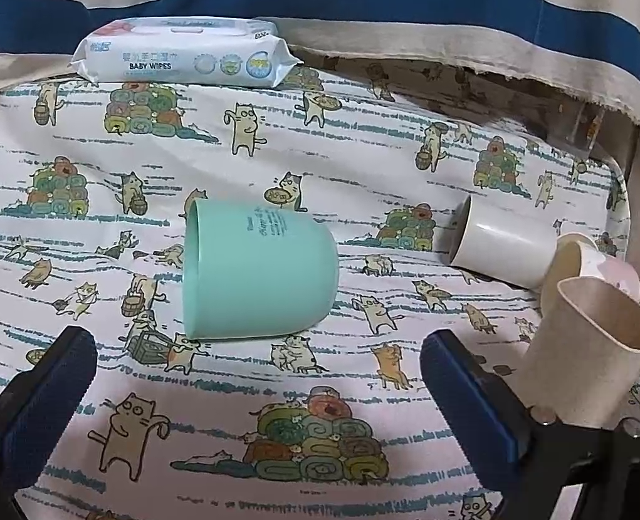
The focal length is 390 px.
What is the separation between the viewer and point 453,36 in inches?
13.42

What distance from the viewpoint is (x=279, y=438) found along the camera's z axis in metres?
0.191

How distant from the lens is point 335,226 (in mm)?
418

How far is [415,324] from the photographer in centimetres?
30.9

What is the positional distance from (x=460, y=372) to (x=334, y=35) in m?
0.399

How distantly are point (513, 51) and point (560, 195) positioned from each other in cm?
22.7

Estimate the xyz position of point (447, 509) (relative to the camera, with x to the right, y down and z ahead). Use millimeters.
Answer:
(72, 130, 164)

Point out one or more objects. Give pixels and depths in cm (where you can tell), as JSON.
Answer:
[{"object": "beige cup", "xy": [590, 352]}, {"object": "white cup", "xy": [499, 249], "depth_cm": 37.3}, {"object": "pink-and-white cup", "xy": [603, 267]}, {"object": "mint-green cup", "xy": [258, 274], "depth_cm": 21.3}, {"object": "cat-print sheet", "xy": [195, 427], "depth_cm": 18.4}]

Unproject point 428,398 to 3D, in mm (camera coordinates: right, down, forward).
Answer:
(74, 92, 237)

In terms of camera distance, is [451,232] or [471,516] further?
[451,232]

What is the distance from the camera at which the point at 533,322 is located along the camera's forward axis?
13.35 inches

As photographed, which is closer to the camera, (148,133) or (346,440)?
(346,440)

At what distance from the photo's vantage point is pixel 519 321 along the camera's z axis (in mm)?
339

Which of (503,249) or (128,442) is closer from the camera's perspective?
(128,442)

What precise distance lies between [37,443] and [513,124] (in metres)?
0.598

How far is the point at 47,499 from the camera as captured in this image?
118mm

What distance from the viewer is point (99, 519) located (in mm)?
121

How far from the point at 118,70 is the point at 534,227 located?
1.474 ft
